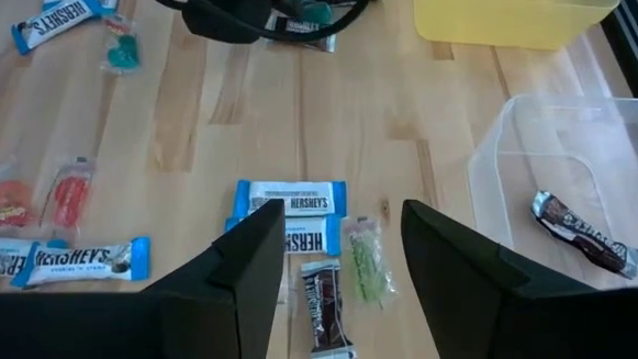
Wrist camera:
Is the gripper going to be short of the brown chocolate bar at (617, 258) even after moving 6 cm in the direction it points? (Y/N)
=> Y
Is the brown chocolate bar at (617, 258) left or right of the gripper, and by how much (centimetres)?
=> right: 22.3 cm
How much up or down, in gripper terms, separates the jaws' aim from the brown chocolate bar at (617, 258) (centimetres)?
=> down: 11.4 cm
